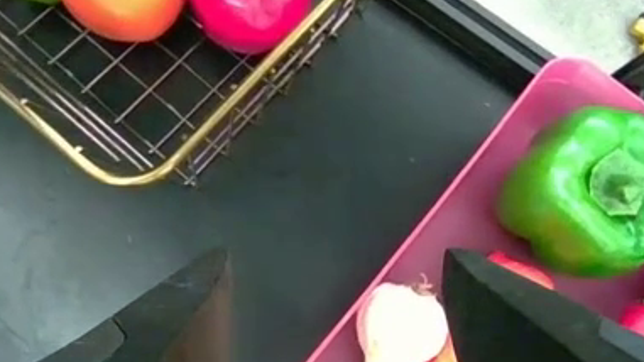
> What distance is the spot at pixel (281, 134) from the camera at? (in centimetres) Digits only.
32.7
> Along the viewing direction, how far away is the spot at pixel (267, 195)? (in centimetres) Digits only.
31.6
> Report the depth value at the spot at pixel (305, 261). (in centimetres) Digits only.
30.7
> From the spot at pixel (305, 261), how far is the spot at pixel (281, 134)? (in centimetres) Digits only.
7.6
